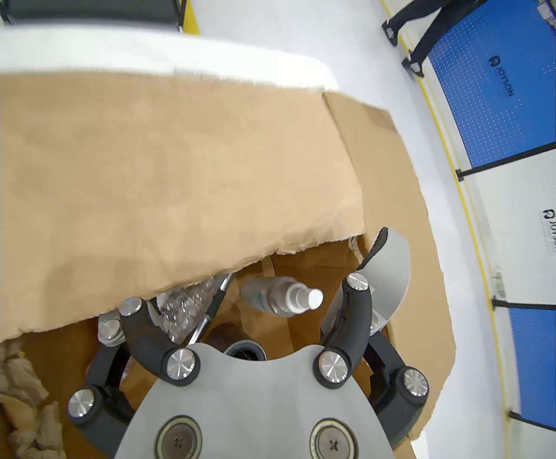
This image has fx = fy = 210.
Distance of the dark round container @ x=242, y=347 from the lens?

around 19.7 cm

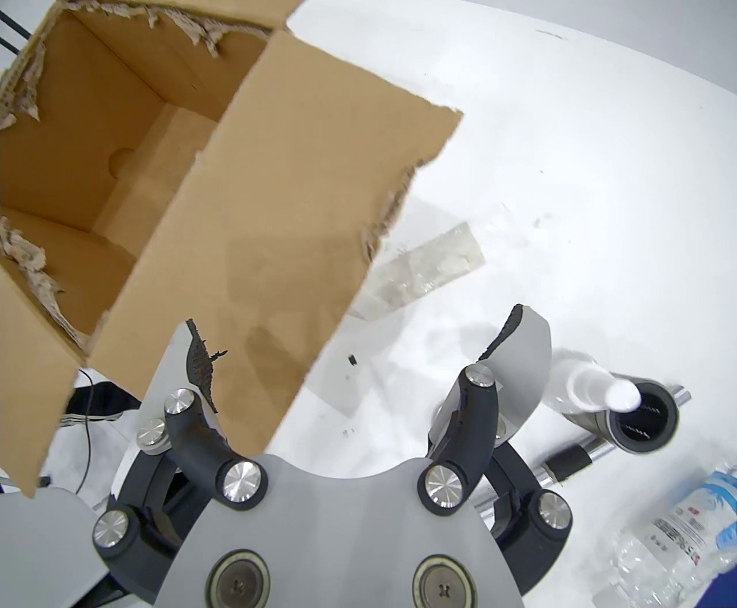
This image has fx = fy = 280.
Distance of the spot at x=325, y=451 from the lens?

around 28.0 cm

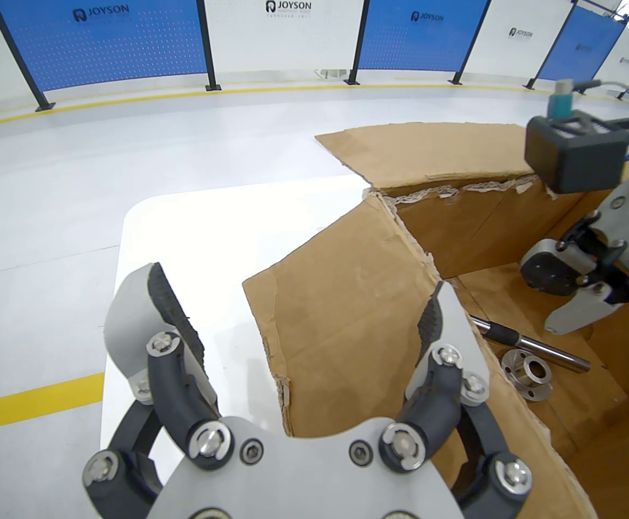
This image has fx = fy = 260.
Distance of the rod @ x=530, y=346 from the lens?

around 28.1 cm

